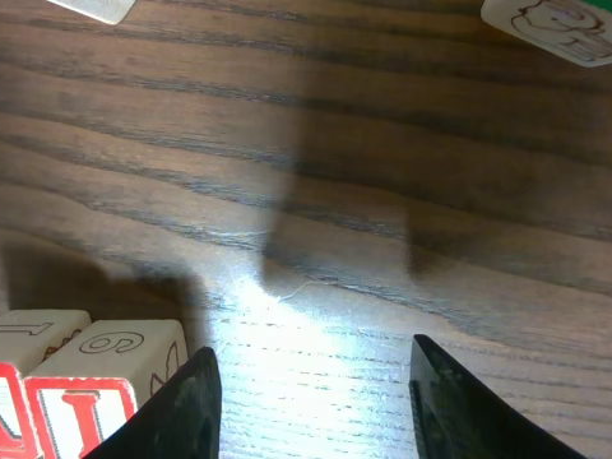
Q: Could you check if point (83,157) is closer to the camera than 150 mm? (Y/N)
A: Y
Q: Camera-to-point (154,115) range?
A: Around 111 mm
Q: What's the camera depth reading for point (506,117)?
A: Around 101 mm
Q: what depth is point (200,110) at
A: Around 109 mm
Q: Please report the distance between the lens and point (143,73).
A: Around 109 mm
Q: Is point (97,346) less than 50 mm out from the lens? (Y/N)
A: N
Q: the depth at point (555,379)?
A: Around 116 mm
